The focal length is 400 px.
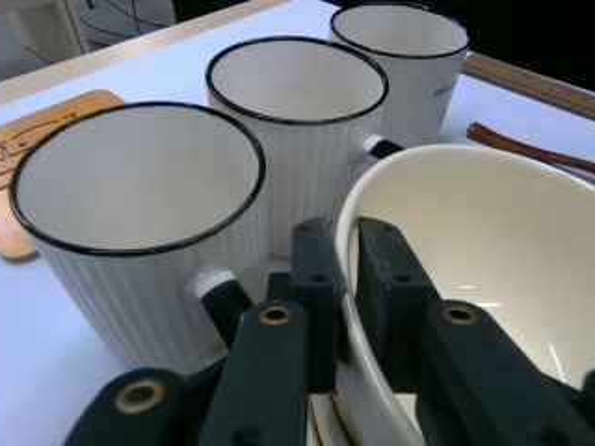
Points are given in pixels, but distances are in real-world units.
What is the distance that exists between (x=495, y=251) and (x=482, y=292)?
19 mm

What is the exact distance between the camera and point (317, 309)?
2.92 inches

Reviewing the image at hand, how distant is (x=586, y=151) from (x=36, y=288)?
0.41m

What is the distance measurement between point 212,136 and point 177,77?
244 millimetres

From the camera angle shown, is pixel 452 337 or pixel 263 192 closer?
pixel 452 337

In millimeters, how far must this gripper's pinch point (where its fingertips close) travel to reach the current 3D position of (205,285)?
48

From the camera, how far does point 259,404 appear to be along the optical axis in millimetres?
51

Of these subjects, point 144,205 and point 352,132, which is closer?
point 352,132

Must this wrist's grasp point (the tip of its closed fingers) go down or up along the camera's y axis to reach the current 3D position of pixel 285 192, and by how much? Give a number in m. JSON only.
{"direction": "up", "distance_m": 0.021}

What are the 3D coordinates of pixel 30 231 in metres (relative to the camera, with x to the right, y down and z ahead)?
(-0.081, 0.003, 0.123)

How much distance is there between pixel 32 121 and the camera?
1.046ft

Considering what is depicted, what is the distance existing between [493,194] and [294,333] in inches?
3.94

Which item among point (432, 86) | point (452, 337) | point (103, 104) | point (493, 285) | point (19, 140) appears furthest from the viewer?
point (103, 104)

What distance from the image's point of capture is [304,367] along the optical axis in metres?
0.06

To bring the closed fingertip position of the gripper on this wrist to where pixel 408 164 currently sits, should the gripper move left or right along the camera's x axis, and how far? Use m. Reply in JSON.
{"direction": "right", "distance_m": 0.019}

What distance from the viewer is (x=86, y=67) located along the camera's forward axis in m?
0.44

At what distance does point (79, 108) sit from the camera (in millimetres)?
333

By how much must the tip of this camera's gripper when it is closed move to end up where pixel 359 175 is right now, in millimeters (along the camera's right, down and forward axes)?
(18, -31, 90)

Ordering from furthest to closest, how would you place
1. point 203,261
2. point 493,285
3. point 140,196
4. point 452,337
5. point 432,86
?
1. point 432,86
2. point 140,196
3. point 493,285
4. point 203,261
5. point 452,337

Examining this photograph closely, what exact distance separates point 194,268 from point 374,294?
70mm

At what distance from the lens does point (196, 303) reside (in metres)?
0.14

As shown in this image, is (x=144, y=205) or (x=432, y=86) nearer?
(x=144, y=205)

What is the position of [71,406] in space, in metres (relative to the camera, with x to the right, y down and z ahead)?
(-0.100, 0.081, 0.180)

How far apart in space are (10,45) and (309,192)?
228.2cm

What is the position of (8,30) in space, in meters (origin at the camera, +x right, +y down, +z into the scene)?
(-1.397, -0.932, 1.966)

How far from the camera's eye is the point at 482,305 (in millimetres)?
158

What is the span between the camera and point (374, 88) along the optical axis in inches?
7.95
